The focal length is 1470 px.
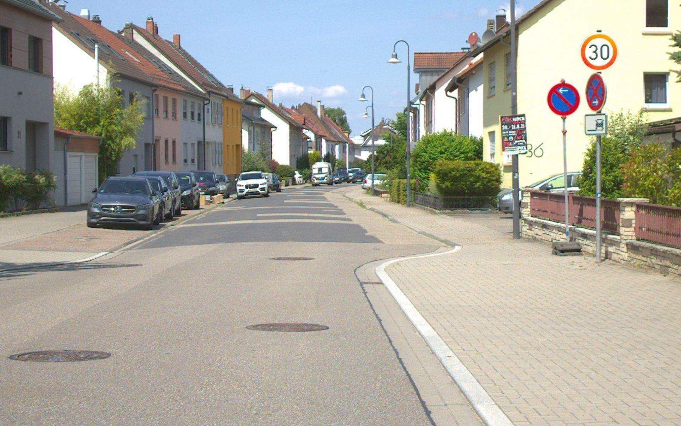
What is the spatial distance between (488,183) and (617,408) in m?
43.2

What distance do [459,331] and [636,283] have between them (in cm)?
551

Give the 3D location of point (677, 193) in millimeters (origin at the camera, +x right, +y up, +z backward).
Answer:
(5498, 317, -24031)

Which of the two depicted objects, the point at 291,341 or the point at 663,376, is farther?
the point at 291,341

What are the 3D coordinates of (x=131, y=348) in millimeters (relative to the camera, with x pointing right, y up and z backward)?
(-1811, -1170, -12724)

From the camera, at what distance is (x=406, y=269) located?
22833 millimetres

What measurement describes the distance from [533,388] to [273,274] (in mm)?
11781

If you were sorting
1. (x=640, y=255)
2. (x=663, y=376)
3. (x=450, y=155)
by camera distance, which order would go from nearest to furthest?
1. (x=663, y=376)
2. (x=640, y=255)
3. (x=450, y=155)

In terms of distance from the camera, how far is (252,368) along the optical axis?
11523mm

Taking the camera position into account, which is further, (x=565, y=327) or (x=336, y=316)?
(x=336, y=316)

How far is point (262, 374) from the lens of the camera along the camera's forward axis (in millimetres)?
11233

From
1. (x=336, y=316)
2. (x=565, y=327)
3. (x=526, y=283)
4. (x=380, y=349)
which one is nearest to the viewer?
(x=380, y=349)

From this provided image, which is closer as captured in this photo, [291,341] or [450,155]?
[291,341]

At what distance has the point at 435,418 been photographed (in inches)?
372

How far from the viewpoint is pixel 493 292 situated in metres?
18.4

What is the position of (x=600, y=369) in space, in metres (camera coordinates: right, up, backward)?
(2.00, -1.19, -11.33)

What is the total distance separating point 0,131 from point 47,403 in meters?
43.9

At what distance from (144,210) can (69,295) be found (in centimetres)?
2229

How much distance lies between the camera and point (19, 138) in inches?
2187

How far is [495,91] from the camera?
225ft

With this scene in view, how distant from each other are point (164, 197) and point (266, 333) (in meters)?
27.7

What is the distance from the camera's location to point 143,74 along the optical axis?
76.5 meters

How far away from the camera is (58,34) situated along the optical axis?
60.2 meters
